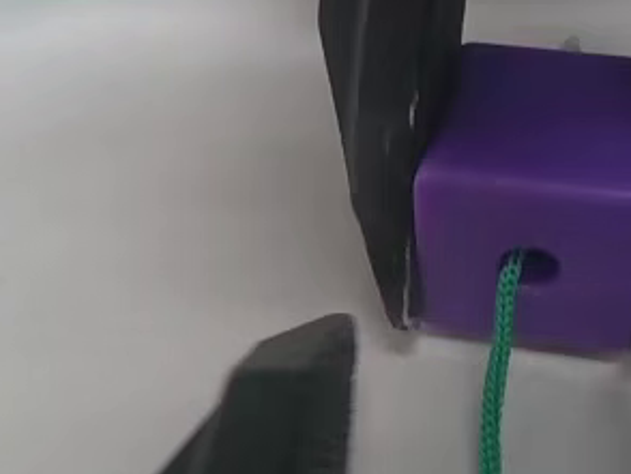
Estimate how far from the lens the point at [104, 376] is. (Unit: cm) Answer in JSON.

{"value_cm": 12.6}

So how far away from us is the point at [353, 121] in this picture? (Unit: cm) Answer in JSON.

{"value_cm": 10.6}

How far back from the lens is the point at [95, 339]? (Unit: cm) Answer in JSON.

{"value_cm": 13.0}

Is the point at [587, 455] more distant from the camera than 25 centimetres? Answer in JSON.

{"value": false}

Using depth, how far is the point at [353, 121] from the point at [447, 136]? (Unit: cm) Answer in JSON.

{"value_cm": 1.2}

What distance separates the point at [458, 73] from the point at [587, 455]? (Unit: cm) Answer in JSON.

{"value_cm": 5.4}

